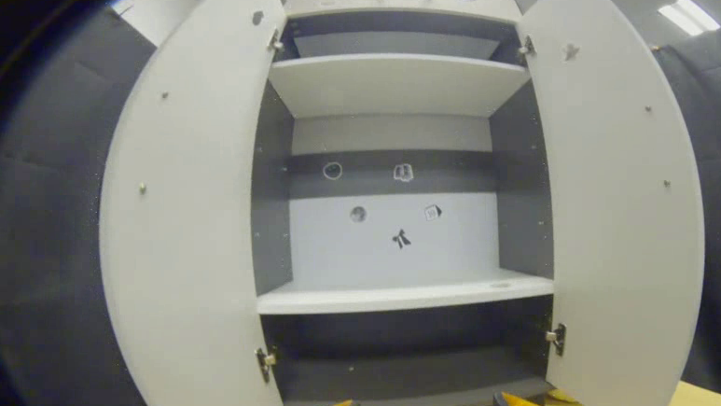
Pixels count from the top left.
(1) So is pixel (579, 263) further from the camera than 20 cm, would you say? (yes/no)
Solution: Yes.
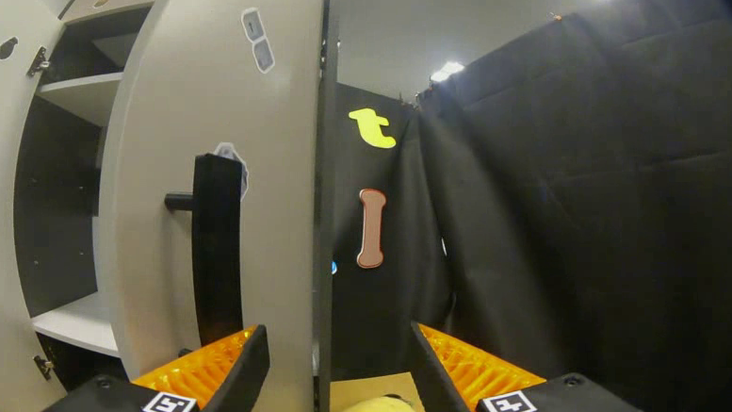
(2) So is pixel (437, 383) further from the camera than 20 cm, would you say? (yes/no)
Solution: No.
